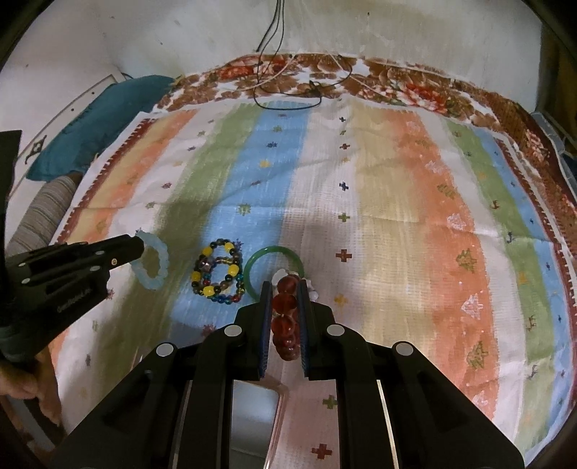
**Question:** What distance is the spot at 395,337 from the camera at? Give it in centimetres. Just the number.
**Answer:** 20.1

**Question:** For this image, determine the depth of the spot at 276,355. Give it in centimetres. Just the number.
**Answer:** 20.8

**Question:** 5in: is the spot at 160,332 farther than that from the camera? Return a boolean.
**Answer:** True

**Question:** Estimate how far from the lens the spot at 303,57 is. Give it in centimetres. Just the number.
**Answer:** 62.6

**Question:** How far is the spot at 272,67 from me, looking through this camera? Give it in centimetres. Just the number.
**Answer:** 65.4

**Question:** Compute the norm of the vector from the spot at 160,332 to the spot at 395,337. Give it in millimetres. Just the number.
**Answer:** 276

